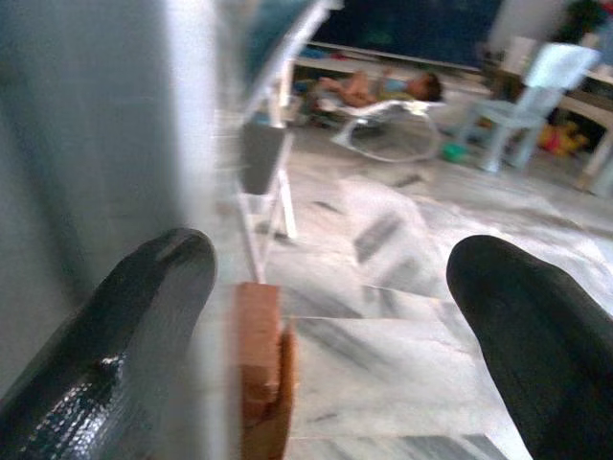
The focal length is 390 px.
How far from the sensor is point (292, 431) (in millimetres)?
820

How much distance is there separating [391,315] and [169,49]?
3.545 ft

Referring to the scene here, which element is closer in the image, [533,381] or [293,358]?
[533,381]

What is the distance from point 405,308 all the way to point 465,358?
0.672 feet

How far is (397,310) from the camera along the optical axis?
1.11 m

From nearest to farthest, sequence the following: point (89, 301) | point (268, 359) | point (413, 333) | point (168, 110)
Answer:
point (89, 301)
point (168, 110)
point (268, 359)
point (413, 333)

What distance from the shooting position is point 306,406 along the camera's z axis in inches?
33.92

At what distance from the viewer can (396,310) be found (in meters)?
1.11

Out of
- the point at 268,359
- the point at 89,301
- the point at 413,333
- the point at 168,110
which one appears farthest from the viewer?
the point at 413,333

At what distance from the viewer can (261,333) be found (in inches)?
30.55

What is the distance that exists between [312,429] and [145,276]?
86.5 centimetres

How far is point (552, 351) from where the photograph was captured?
6.5 cm

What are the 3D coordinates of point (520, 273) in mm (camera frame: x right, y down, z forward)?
(43, 9, 79)

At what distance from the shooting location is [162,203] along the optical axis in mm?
102

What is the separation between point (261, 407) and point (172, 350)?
2.645 feet

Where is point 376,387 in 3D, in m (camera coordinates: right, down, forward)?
(0.154, 0.371, 0.916)

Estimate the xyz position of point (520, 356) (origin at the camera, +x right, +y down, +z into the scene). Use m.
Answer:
(0.039, 0.024, 0.073)

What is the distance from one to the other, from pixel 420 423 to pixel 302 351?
12.32 inches

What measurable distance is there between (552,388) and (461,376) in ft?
3.36

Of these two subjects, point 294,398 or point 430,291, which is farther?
point 430,291

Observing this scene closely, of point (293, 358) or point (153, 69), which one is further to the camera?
point (293, 358)

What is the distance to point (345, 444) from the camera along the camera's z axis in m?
0.82

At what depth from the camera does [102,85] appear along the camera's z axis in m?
0.09
